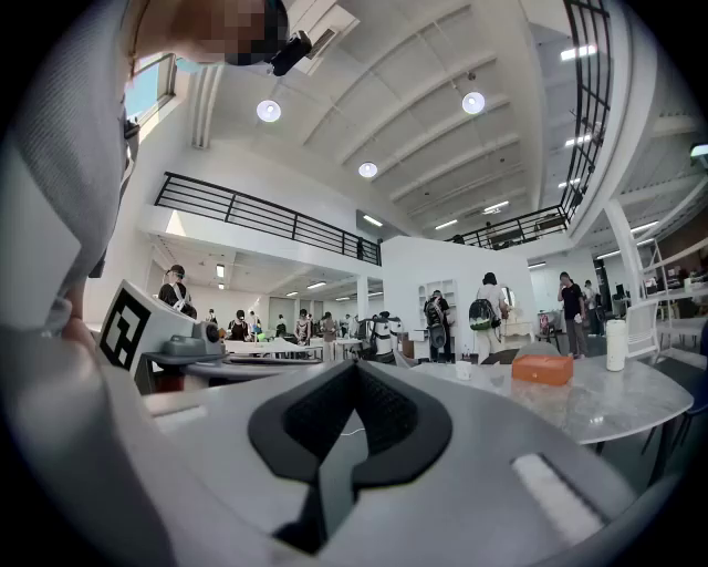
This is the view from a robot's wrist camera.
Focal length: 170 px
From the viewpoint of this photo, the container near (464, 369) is 0.65 m away.
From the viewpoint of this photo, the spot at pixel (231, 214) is 2.76 m away.
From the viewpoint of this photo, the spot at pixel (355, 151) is 4.54 m away.
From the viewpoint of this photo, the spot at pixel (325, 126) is 3.69 m away.
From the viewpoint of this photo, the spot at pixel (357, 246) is 5.16 m away.
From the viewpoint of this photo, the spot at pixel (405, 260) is 4.64 m away.
